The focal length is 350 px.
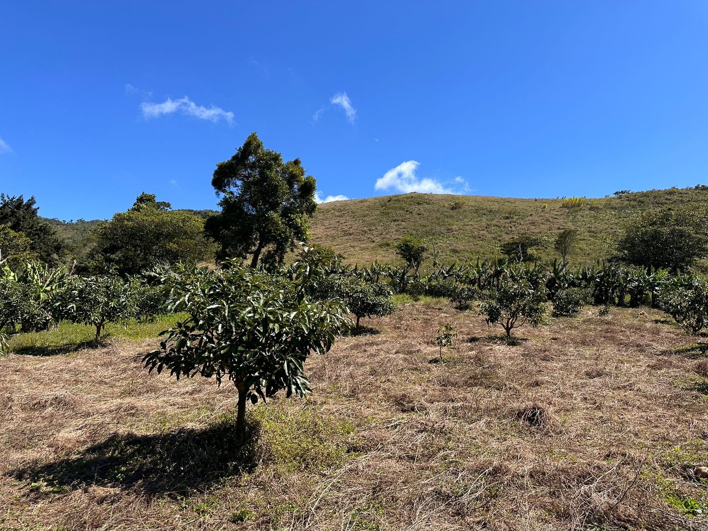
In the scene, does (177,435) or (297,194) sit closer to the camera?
(177,435)

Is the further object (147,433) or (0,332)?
(0,332)

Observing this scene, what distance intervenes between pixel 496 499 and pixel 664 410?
4.92 m

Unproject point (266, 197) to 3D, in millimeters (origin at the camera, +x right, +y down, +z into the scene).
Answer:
(-6077, -4716, 23922)

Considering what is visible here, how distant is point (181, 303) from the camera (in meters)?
4.44

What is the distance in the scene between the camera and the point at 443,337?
1080cm

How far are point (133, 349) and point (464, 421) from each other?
1072 cm

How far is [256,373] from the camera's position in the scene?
4.46 metres

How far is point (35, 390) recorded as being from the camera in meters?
7.57

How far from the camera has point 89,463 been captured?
488 centimetres

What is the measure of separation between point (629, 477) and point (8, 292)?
15.5 m

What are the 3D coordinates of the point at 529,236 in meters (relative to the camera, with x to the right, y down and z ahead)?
(19.87, -3.26, 39.16)

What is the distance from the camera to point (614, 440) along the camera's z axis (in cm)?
547

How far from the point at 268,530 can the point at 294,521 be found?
0.27m

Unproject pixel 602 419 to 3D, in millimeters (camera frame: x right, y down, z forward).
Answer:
(4488, 2784, 6238)

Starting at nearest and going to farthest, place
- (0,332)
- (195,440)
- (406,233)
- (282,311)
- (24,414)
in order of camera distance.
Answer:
(282,311) < (195,440) < (24,414) < (0,332) < (406,233)

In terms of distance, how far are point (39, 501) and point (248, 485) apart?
238cm

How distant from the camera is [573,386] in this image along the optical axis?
8031mm

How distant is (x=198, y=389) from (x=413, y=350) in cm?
656

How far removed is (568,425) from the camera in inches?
238

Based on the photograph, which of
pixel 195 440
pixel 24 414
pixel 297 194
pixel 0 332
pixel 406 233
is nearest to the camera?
pixel 195 440

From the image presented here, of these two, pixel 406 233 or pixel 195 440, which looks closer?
pixel 195 440

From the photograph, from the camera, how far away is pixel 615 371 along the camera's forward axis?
907 centimetres
